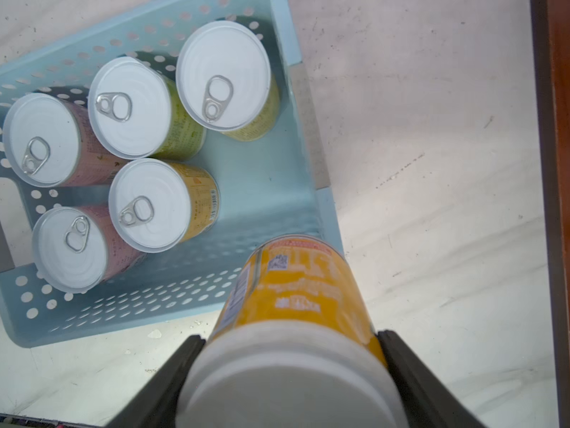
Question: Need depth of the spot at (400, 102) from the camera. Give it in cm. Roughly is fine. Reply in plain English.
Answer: The spot at (400, 102) lies at roughly 23 cm from the camera.

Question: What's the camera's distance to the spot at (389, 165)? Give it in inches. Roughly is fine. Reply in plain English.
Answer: From where the picture was taken, the spot at (389, 165) is about 9 in away.

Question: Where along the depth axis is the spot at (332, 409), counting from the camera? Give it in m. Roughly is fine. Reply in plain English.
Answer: Seen from the camera, the spot at (332, 409) lies at a depth of 0.06 m.

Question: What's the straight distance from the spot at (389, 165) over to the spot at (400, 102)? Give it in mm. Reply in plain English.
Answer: Measured point to point, the spot at (389, 165) and the spot at (400, 102) are 56 mm apart.

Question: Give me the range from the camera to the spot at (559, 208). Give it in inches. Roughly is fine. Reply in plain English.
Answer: The spot at (559, 208) sits 8 in from the camera.

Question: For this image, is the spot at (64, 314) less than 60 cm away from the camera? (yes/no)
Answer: yes

